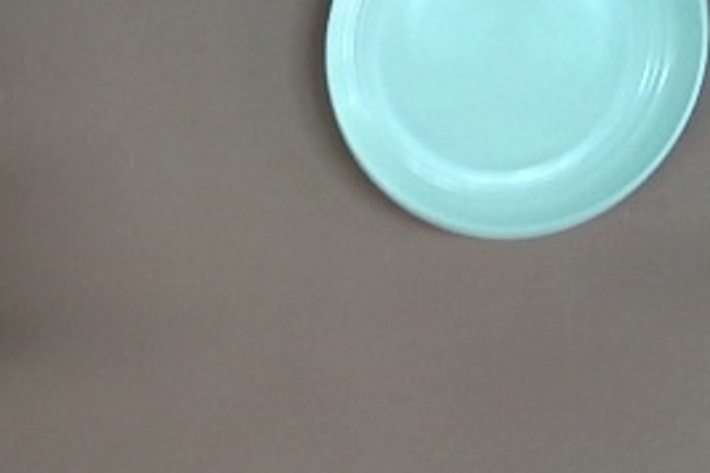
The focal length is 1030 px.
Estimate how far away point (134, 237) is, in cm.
57.9
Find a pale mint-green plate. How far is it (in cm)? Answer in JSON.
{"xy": [517, 43], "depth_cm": 55.3}
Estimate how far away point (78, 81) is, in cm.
55.9
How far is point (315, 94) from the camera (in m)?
0.562
